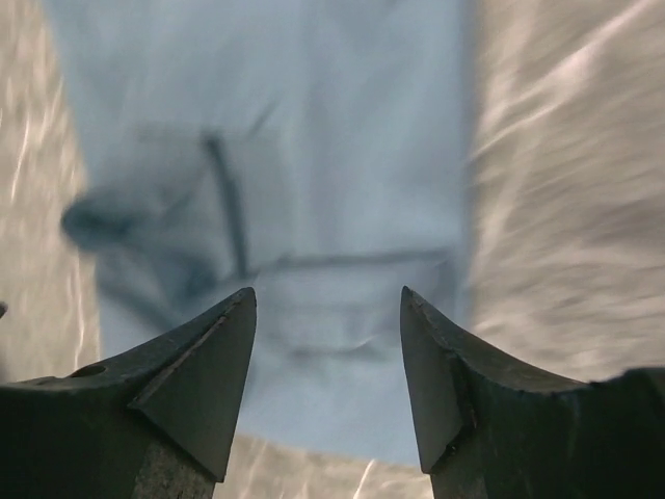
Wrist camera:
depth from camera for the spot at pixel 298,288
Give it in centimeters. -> 26.1 centimeters
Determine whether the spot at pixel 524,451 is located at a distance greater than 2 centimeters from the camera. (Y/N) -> Y
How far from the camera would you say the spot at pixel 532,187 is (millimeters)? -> 192 millimeters
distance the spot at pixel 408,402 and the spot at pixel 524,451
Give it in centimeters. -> 21.3 centimeters
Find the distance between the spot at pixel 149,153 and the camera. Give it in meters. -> 0.275 meters
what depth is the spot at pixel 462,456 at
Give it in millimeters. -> 70 millimeters
